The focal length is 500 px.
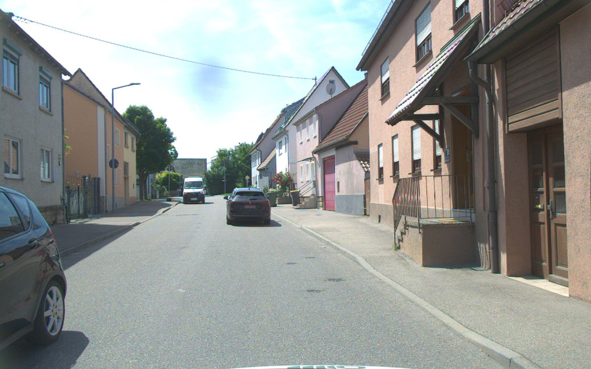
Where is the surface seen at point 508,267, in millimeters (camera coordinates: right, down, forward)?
(3299, 1293, 7886)

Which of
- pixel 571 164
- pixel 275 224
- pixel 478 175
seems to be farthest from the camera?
pixel 275 224

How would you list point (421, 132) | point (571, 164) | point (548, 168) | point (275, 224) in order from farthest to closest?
point (275, 224)
point (421, 132)
point (548, 168)
point (571, 164)

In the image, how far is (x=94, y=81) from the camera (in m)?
37.6

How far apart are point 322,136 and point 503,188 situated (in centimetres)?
2262

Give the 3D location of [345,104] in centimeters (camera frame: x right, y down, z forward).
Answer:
(280, -454, 3081)

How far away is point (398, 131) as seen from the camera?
15.1 meters

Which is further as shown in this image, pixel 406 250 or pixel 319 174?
pixel 319 174

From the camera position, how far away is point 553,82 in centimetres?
662

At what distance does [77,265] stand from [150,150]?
48369mm

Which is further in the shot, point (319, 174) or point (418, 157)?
point (319, 174)

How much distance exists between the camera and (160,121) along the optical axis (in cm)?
5470

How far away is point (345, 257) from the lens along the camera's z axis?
34.2 ft

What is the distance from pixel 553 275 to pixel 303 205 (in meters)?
24.4

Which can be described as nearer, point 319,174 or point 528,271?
point 528,271

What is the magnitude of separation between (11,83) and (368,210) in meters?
14.4

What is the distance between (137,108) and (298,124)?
25.0m

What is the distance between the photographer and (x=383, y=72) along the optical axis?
17571 mm

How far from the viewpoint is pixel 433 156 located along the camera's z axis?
38.2 ft

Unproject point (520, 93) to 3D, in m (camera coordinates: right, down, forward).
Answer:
(3.31, -1.26, 7.49)

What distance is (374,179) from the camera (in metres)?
19.5

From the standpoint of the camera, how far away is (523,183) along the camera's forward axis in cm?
790

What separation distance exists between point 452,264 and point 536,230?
1.64 metres
